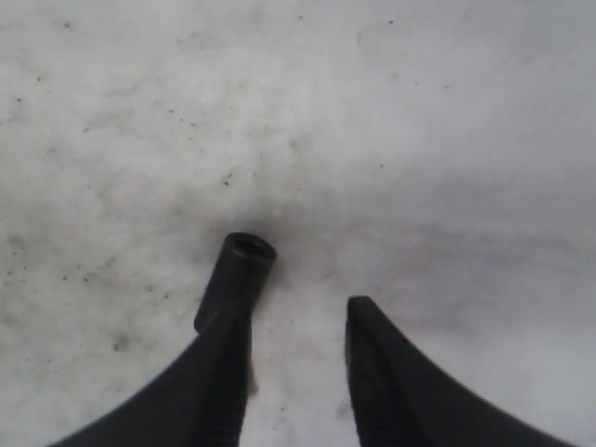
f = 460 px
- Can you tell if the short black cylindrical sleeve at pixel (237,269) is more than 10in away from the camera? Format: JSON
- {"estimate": false}
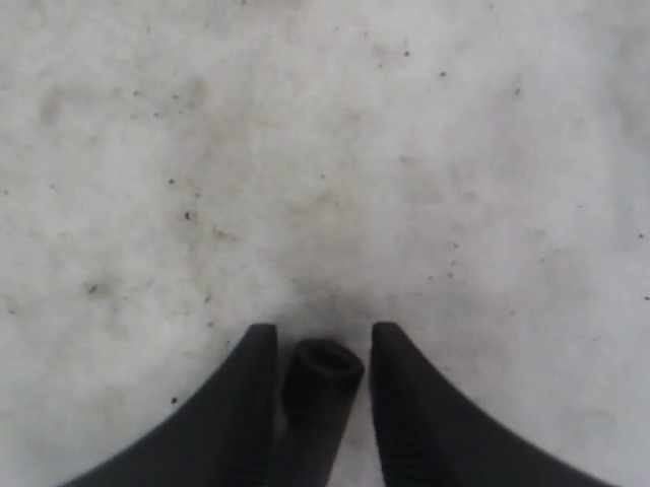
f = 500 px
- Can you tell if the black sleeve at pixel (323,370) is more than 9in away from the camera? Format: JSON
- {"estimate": false}
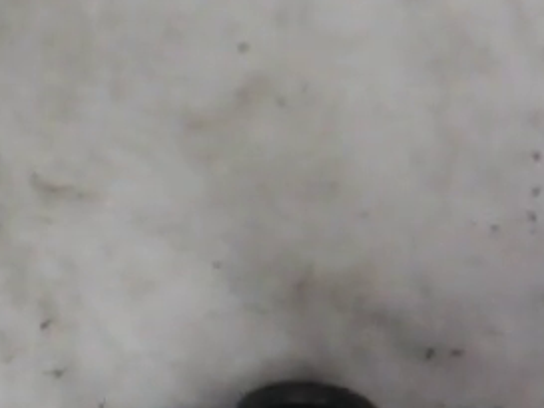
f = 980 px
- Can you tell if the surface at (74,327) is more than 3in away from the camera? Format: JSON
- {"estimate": true}
